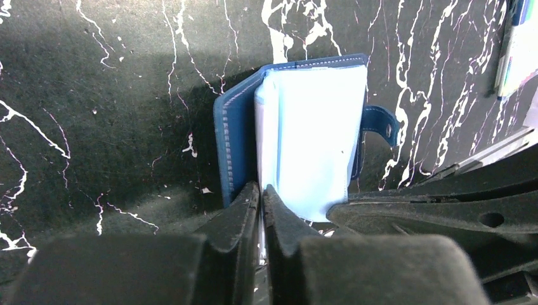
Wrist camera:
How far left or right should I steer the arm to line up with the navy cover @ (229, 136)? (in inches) 0.5 inches left
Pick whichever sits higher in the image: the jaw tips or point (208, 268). the jaw tips
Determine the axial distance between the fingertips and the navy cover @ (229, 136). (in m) about 0.006 meters
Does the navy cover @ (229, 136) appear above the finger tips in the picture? yes
